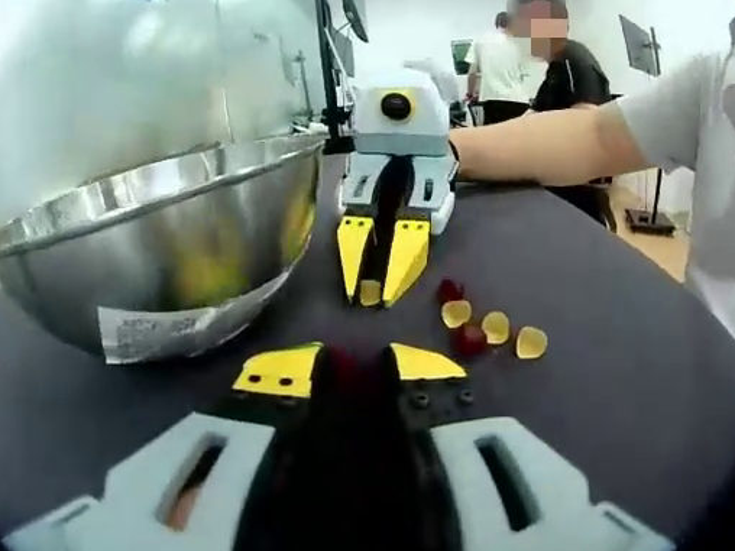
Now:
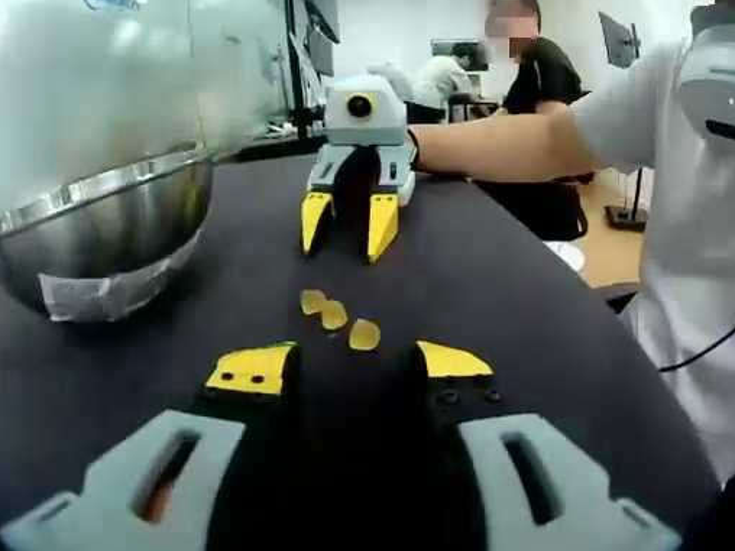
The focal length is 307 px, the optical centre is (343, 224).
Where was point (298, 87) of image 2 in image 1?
[331, 85]
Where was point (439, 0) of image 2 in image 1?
[457, 1]
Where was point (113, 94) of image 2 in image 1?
[139, 88]
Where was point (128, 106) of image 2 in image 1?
[154, 100]
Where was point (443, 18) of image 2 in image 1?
[461, 19]
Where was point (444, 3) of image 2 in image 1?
[462, 4]
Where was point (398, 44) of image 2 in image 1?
[419, 44]
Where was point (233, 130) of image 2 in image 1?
[258, 130]
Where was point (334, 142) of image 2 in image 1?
moved
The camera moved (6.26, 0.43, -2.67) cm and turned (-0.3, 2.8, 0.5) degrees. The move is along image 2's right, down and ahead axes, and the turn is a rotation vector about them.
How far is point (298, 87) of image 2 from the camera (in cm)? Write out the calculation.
Match in image 1: (331, 85)
Lens distortion: too large to triangulate
Estimated depth ≈ 104.2 cm
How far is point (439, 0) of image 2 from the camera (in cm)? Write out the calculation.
Match in image 1: (457, 1)
Lens distortion: too large to triangulate
Estimated depth ≈ 268.4 cm
